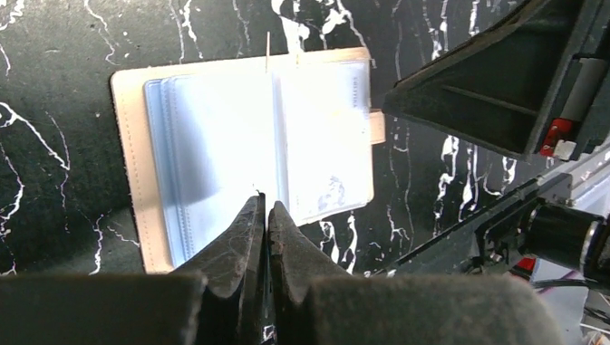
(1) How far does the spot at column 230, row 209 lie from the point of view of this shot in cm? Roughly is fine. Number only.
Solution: 21
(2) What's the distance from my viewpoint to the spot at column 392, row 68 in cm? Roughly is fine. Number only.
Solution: 28
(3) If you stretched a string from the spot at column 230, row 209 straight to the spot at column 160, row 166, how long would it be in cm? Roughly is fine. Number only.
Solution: 4
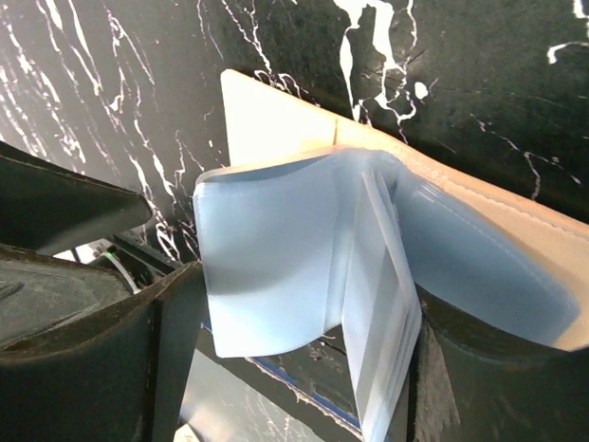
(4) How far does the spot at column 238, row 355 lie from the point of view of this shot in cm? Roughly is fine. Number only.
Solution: 16
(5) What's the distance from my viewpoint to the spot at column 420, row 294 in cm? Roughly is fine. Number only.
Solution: 11
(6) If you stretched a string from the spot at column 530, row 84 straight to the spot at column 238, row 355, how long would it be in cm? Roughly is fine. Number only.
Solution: 13
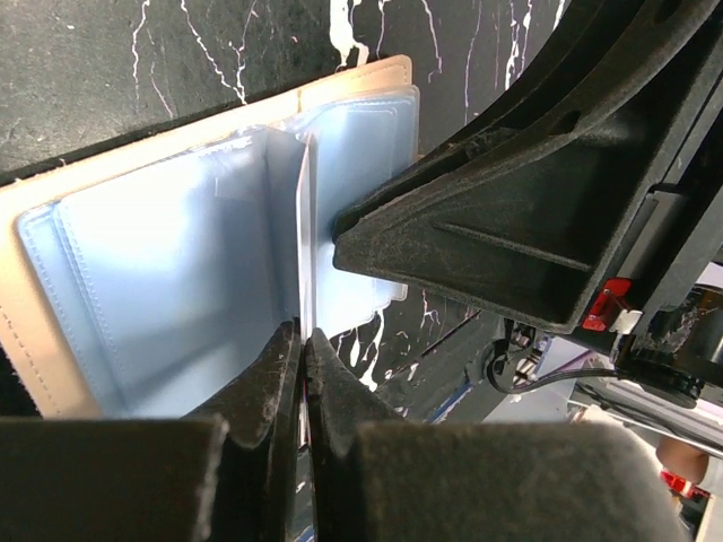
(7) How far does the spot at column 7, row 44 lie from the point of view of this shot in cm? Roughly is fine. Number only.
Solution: 9
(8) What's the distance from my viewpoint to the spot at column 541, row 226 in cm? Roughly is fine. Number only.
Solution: 16
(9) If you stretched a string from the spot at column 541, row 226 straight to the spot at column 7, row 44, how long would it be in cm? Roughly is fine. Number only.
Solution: 15
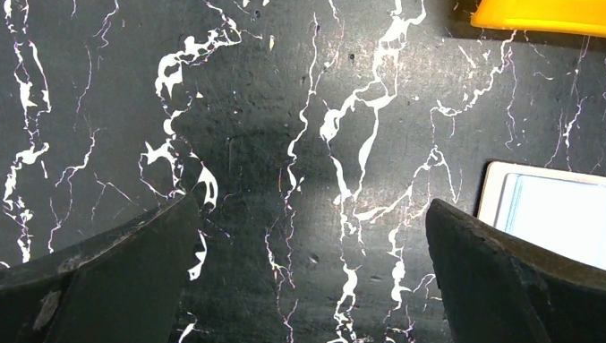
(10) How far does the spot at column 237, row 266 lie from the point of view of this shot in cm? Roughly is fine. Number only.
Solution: 27
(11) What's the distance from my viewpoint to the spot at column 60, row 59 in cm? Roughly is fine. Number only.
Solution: 24
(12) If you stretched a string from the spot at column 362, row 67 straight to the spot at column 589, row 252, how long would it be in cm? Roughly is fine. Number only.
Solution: 19
